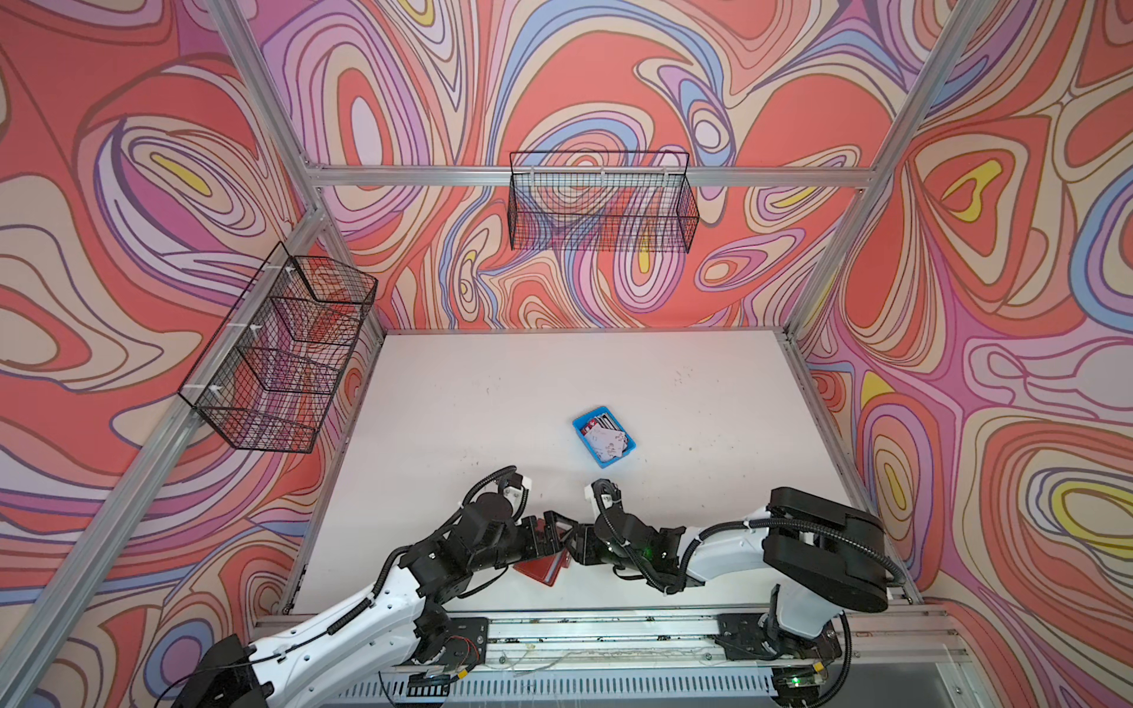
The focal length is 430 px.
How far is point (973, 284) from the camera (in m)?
0.713
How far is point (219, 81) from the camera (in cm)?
71.3
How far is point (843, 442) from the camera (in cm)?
106.6
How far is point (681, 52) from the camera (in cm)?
79.6
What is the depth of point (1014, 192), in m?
0.648
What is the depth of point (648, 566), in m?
0.660
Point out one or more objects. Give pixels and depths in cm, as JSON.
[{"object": "blue plastic tray", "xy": [579, 424], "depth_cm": 100.8}, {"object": "stack of cards in tray", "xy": [602, 424], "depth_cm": 99.3}, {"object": "aluminium base rail", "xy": [554, 659], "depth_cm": 73.4}, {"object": "white VIP card", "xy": [609, 443], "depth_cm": 95.5}]
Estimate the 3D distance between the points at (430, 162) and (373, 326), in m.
0.507
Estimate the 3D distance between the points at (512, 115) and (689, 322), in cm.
72.1
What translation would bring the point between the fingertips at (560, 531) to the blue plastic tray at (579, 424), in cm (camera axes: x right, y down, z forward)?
3.8, -16.7, 22.5
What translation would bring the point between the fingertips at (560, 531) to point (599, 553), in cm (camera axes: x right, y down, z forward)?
6.8, 2.6, -3.6
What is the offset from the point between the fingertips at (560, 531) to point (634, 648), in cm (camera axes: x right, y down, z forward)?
12.7, 18.6, -4.2
